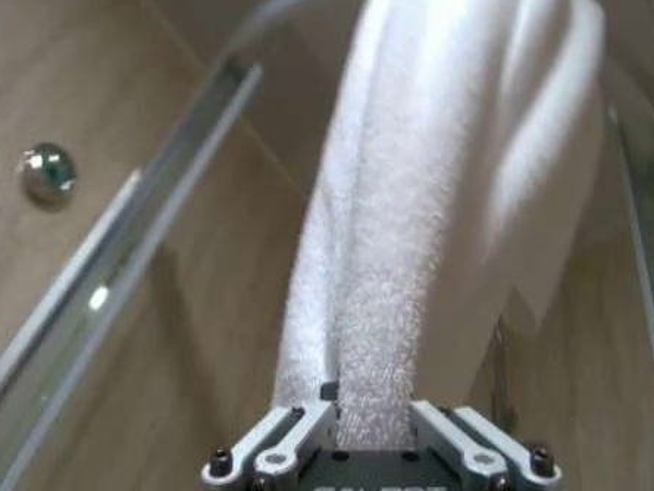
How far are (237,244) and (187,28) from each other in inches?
17.64

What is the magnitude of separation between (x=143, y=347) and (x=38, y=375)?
54.9cm

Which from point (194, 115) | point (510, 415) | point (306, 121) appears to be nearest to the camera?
point (194, 115)

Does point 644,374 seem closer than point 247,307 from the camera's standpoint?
Yes

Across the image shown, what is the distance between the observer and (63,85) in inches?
40.30

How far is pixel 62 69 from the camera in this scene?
3.391 feet

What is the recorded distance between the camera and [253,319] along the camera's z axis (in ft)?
3.857

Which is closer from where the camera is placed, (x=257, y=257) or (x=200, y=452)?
(x=200, y=452)

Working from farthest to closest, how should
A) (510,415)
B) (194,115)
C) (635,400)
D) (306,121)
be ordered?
(306,121), (510,415), (635,400), (194,115)

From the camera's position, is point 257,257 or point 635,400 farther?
point 257,257

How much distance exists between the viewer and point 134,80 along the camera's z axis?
115.0 centimetres

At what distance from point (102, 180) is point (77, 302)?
1.939 ft

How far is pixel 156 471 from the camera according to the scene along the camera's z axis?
92.1 cm

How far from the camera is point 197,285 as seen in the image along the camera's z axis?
1103 millimetres

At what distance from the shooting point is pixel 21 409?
42.4 cm

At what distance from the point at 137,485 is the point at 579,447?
0.824 meters

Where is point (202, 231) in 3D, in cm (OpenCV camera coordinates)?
(-29.7, -2.6, 115.4)

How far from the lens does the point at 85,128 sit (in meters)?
1.029

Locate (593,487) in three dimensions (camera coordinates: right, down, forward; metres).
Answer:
(0.466, 0.317, 0.825)

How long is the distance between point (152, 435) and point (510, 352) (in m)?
0.811

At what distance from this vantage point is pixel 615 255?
42.18 inches

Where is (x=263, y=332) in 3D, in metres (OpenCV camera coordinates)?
(-0.154, 0.159, 1.184)

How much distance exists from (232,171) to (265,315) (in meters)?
0.302
